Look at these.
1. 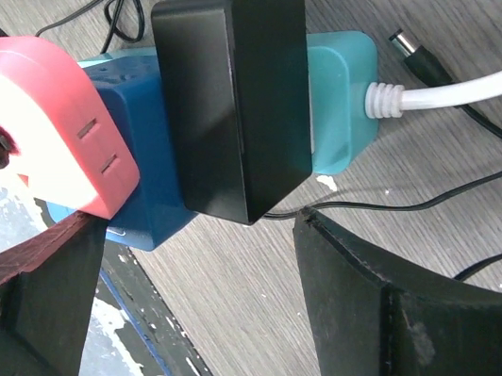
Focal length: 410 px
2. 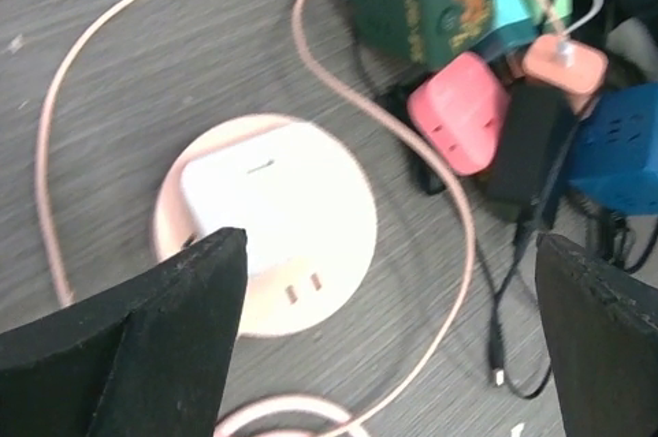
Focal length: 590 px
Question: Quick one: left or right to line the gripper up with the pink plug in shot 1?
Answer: Left.

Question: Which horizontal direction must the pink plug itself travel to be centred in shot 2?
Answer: Left.

